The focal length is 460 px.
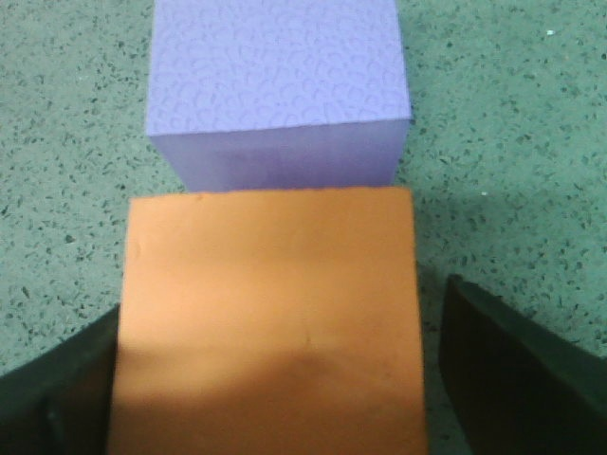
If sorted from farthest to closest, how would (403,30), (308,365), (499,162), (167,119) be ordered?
(403,30) > (499,162) > (167,119) > (308,365)

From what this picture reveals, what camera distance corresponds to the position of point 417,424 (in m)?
0.083

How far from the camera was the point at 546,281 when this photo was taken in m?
0.147

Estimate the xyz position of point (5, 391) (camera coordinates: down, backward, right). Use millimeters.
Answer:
(26, -66, -42)

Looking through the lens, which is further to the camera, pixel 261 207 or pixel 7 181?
pixel 7 181

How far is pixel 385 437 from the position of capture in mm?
82

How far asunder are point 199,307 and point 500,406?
2.37 inches

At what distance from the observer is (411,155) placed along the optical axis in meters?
0.165

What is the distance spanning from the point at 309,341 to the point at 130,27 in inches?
6.41

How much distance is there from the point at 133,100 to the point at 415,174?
0.111 m

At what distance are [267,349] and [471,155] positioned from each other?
11.0cm

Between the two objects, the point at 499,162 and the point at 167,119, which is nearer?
the point at 167,119

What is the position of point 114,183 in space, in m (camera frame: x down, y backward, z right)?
(-0.008, -0.169, -0.069)

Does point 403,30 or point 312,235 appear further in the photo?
point 403,30

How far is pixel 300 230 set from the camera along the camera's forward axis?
9.6cm

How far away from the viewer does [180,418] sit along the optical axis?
0.084 meters

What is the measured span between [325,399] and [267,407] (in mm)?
11

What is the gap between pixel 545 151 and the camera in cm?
16.2

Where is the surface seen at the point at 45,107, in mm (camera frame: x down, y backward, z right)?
(-39, -183, -101)

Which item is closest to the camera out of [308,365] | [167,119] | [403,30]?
[308,365]

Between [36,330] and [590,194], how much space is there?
18.7 cm

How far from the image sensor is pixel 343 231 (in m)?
0.096

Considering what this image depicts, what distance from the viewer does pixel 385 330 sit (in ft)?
0.289
